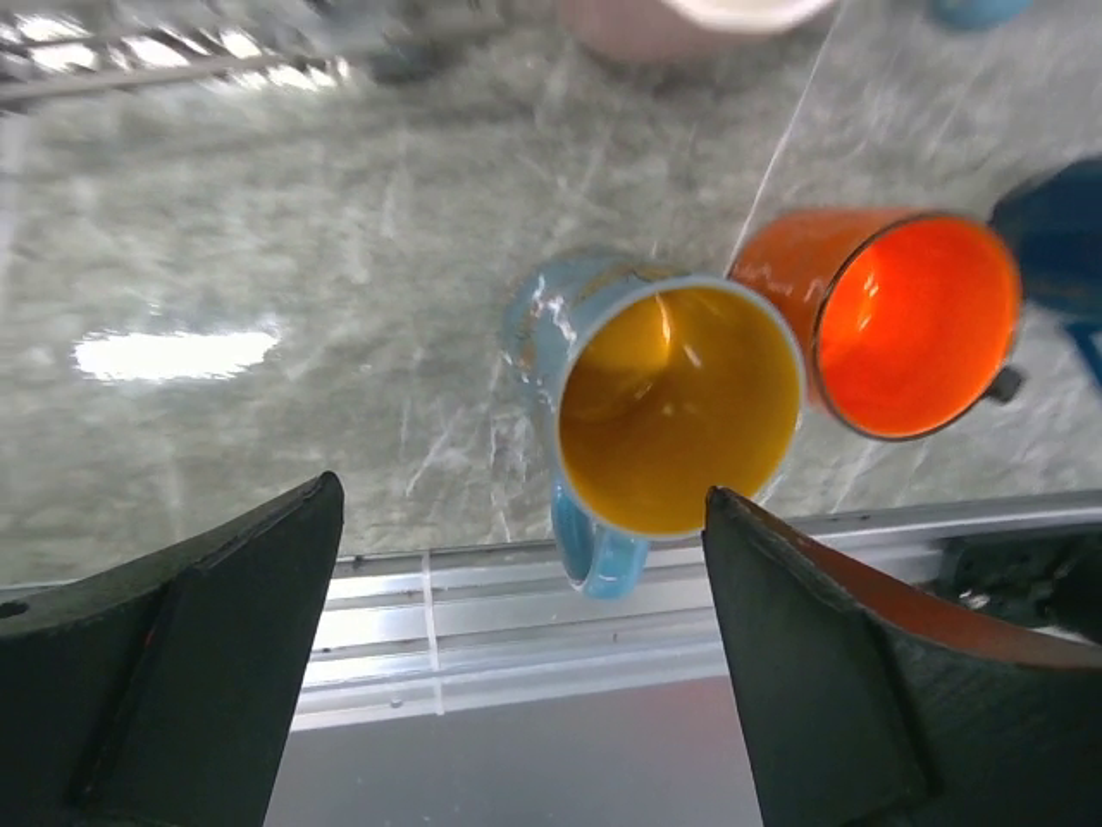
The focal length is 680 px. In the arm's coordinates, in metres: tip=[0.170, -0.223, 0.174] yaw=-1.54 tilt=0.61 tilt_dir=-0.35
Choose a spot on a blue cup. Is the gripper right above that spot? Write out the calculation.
Blue cup: pixel (1046, 219)
Where the gripper would land: (446, 345)
Gap right in the image ≈ 0.267 m
Gap up in the image ≈ 0.055 m
Image right, in the arm's axes = (cos(yaw), sin(yaw)) = (cos(-1.54), sin(-1.54)) = (0.031, -1.000)
Image up, in the arm's axes = (-sin(yaw), cos(yaw)) = (1.000, 0.031)
Move = gap right · image right + gap up · image up = 0.267 · (0.031, -1.000) + 0.055 · (1.000, 0.031) = (0.063, -0.265) m
New position = tip + move = (0.170, -0.223) + (0.063, -0.265) = (0.233, -0.488) m
Length of the move = √(0.063² + (-0.265)²) = 0.272 m
Lined up (within 0.02 m)? 0.272 ≥ 0.02, so no
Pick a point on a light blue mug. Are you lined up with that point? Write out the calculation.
Light blue mug: pixel (660, 371)
Where the gripper would land: (446, 345)
Gap right in the image ≈ 0.098 m
Gap up in the image ≈ -0.015 m
Image right, in the arm's axes = (cos(yaw), sin(yaw)) = (cos(-1.54), sin(-1.54)) = (0.031, -1.000)
Image up, in the arm's axes = (-sin(yaw), cos(yaw)) = (1.000, 0.031)
Move = gap right · image right + gap up · image up = 0.098 · (0.031, -1.000) + (-0.015) · (1.000, 0.031) = (-0.012, -0.098) m
New position = tip + move = (0.170, -0.223) + (-0.012, -0.098) = (0.158, -0.321) m
Length of the move = √((-0.012)² + (-0.098)²) = 0.099 m
Lined up (within 0.02 m)? 0.099 ≥ 0.02, so no
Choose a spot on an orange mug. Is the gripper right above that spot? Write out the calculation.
Orange mug: pixel (897, 300)
Where the gripper would land: (446, 345)
Gap right in the image ≈ 0.198 m
Gap up in the image ≈ 0.020 m
Image right, in the arm's axes = (cos(yaw), sin(yaw)) = (cos(-1.54), sin(-1.54)) = (0.031, -1.000)
Image up, in the arm's axes = (-sin(yaw), cos(yaw)) = (1.000, 0.031)
Move = gap right · image right + gap up · image up = 0.198 · (0.031, -1.000) + 0.020 · (1.000, 0.031) = (0.026, -0.197) m
New position = tip + move = (0.170, -0.223) + (0.026, -0.197) = (0.196, -0.420) m
Length of the move = √(0.026² + (-0.197)²) = 0.199 m
Lined up (within 0.02 m)? 0.199 ≥ 0.02, so no
